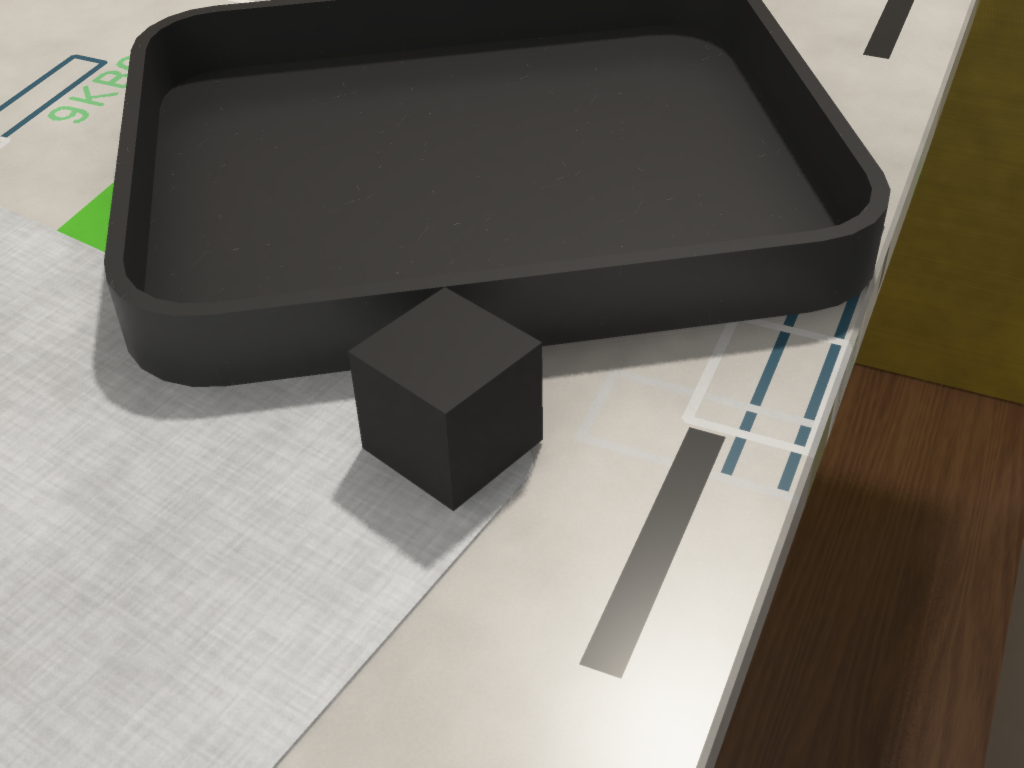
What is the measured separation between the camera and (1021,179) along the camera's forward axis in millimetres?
1377

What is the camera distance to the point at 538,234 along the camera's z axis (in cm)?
50.1

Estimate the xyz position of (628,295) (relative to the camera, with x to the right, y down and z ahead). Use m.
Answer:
(0.042, -0.032, 0.446)

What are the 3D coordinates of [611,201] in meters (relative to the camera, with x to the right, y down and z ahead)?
(0.041, -0.075, 0.517)

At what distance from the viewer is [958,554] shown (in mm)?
1394

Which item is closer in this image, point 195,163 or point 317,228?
point 317,228

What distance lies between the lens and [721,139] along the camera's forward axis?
0.551m

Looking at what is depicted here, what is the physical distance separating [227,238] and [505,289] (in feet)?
0.442

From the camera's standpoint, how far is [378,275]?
48.4cm

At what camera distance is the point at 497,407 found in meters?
0.389

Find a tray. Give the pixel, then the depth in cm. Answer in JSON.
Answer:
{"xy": [472, 176], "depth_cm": 53.4}

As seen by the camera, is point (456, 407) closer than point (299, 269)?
Yes

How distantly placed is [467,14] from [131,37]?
178mm

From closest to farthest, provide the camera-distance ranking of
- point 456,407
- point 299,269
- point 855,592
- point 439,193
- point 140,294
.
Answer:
point 456,407 → point 140,294 → point 299,269 → point 439,193 → point 855,592

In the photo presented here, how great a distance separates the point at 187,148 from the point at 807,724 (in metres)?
0.924

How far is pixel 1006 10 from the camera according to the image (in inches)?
49.94

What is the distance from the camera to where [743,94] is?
0.579m

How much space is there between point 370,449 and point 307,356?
0.047 metres
